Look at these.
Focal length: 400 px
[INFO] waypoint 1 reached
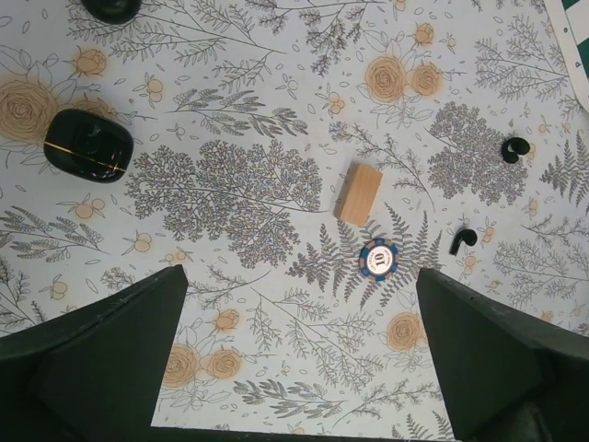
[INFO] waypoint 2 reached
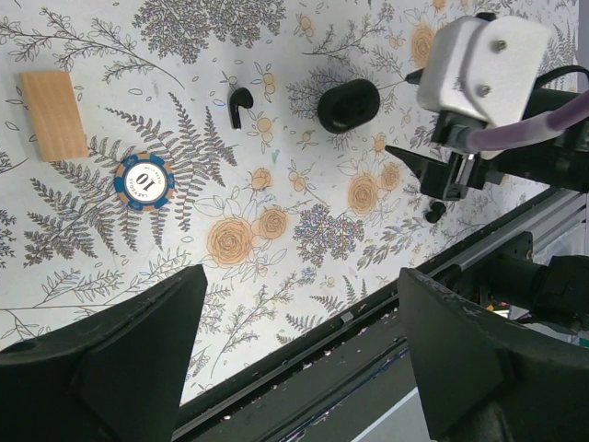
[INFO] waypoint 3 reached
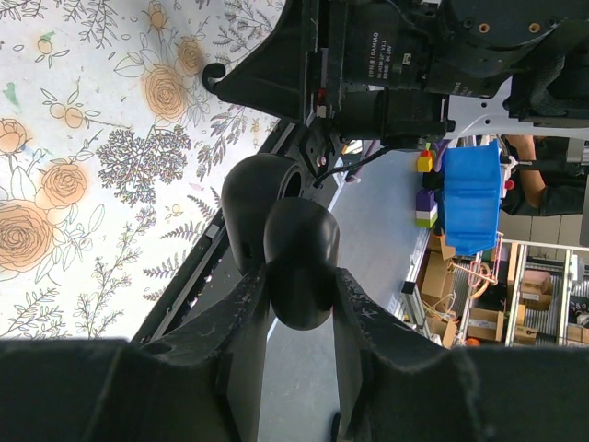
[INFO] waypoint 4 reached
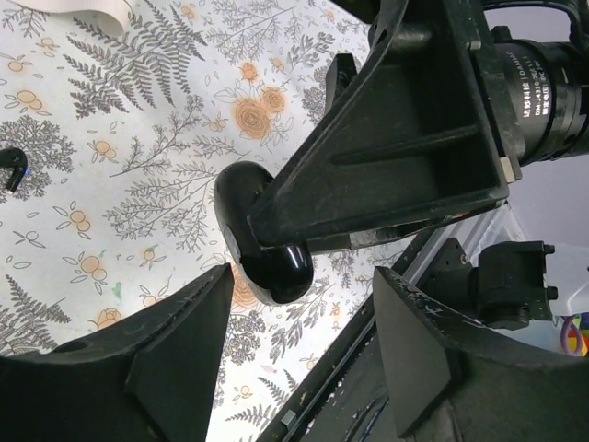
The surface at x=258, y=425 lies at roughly thirty-four centimetres from the camera.
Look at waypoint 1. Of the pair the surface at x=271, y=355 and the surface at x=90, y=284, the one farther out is the surface at x=271, y=355.
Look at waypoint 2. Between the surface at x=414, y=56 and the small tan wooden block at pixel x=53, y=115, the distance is thirty-four centimetres.
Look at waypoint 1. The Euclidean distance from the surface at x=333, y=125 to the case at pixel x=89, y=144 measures nineteen centimetres.
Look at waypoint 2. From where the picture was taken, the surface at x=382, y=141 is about forty centimetres away.
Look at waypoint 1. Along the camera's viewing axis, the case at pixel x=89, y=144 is twenty-seven centimetres out.
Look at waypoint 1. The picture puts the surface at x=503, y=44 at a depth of thirty-seven centimetres.
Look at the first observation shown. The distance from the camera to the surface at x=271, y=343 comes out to thirty-five centimetres.
